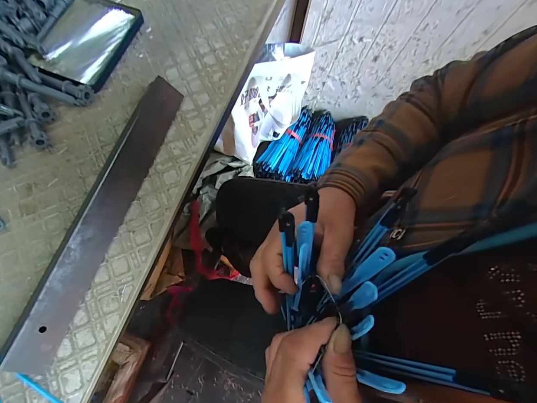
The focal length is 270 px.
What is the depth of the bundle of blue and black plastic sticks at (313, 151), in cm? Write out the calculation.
Edge pixels: (329, 112), (294, 182)
Real size ~ 28.0 cm
Size in the image = sqrt((329 - 294)**2 + (182 - 112)**2) = 78 px
Distance from the camera = focal length * real size / size in the image = 270 * 28.0 / 78 = 96.9 cm
